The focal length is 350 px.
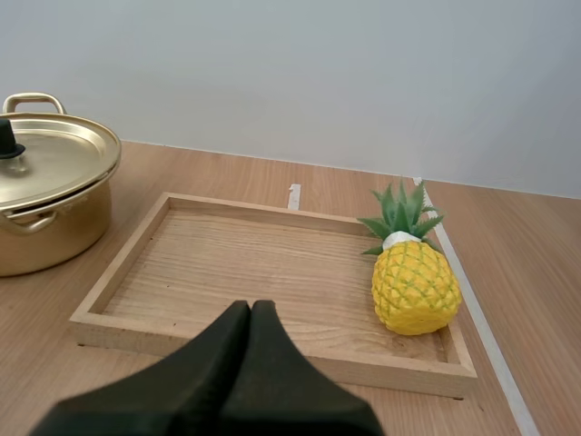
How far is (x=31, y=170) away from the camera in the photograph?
0.873ft

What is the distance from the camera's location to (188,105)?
0.45m

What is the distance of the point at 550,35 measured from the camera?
37.4 cm

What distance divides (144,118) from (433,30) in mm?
365

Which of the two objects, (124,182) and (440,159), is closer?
(124,182)

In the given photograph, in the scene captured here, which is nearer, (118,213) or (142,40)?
(118,213)

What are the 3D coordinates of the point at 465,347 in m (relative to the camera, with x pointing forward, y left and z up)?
(0.236, -0.117, -0.085)

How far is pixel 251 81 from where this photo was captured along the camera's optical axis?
42.4 centimetres

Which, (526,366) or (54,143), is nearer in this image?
(526,366)

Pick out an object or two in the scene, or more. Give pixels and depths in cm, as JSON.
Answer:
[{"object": "tray", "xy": [122, 267], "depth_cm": 26.7}, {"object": "pineapple", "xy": [412, 289], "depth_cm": 22.7}]

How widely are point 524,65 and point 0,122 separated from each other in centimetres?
50.8

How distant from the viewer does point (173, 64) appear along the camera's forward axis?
0.42m

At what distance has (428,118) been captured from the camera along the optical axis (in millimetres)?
435

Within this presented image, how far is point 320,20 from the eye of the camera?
14.94 inches

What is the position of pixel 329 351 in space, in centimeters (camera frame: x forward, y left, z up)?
(22.5, -2.3, -8.4)

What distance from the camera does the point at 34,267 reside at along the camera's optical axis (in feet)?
0.90

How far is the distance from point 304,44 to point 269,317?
0.37 meters

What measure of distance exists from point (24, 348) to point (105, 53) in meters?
0.34
